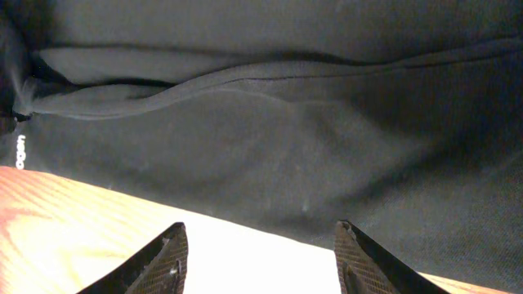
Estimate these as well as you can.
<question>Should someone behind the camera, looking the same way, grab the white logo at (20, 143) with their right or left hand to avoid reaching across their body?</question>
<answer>Left.</answer>
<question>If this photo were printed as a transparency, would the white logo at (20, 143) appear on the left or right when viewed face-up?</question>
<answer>Left.</answer>
